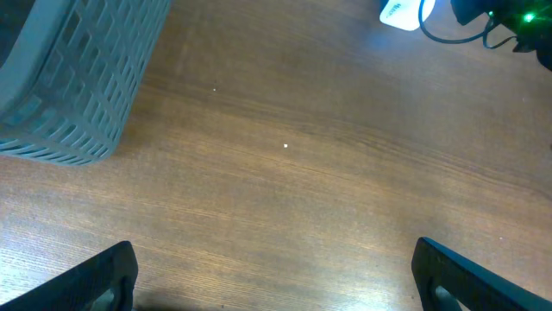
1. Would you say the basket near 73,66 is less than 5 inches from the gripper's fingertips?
Nope
